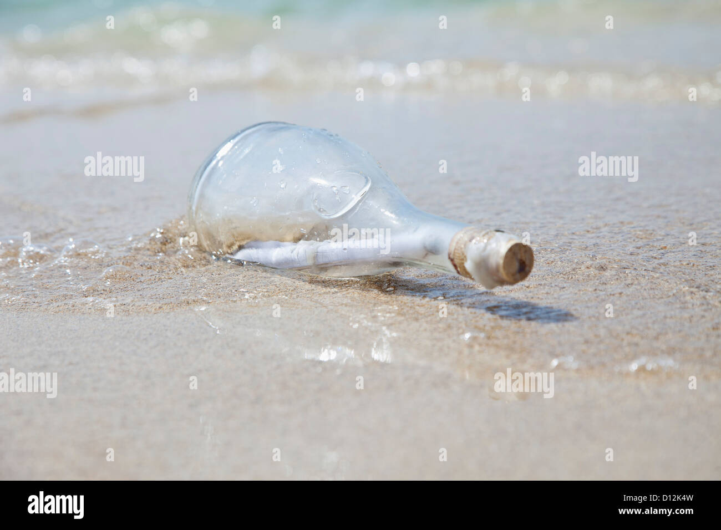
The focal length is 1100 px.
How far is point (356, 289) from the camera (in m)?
0.61
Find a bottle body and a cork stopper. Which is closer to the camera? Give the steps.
Bottle body: pixel (311, 206), depth: about 60.0 cm
Cork stopper: pixel (490, 256), depth: about 52.1 cm
Comparison: 52.1 < 60.0
Answer: cork stopper
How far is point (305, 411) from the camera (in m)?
0.50
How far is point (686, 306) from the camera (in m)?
0.56
